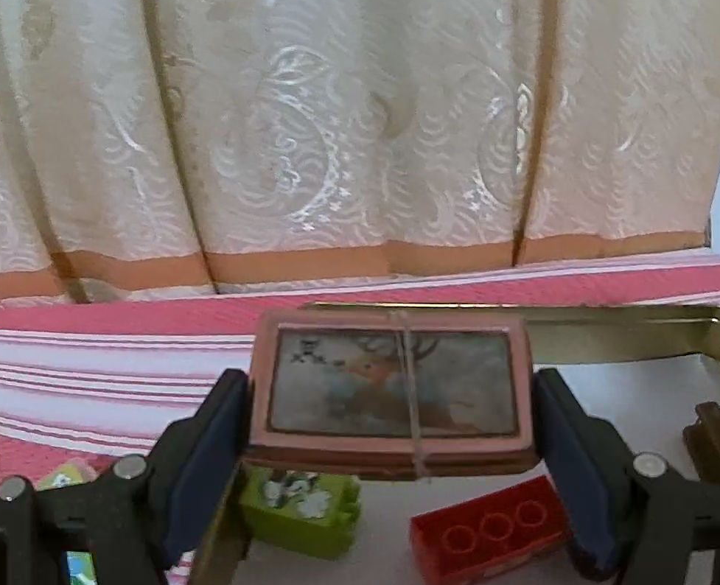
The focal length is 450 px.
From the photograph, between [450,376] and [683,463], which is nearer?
[450,376]

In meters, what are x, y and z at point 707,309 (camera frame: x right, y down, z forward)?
(0.227, 0.016, 0.232)

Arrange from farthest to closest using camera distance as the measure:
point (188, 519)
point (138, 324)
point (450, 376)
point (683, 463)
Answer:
point (138, 324), point (683, 463), point (450, 376), point (188, 519)

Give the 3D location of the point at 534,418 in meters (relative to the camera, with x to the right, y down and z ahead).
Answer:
(0.042, 0.032, 0.102)

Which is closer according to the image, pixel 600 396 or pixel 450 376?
pixel 450 376

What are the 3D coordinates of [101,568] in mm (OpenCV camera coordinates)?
(-41, 43, 52)

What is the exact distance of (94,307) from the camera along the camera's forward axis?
36.0cm

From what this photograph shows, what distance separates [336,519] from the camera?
158mm

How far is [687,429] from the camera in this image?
194 mm

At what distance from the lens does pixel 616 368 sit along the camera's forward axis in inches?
10.11

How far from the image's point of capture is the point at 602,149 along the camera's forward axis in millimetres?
332

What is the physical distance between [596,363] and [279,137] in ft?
0.895

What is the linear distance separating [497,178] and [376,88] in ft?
0.398

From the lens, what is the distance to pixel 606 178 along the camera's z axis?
0.352m

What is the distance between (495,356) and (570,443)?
32mm

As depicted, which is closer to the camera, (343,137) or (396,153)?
(343,137)

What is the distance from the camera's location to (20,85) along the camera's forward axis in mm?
287

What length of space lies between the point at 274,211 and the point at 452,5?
20.9 cm

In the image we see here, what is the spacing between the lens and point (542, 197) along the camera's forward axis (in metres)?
0.354

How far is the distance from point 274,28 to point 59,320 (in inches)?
12.09

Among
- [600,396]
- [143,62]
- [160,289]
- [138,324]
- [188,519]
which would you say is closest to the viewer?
[188,519]

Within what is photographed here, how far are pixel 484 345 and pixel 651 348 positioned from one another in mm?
214

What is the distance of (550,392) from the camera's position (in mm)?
99
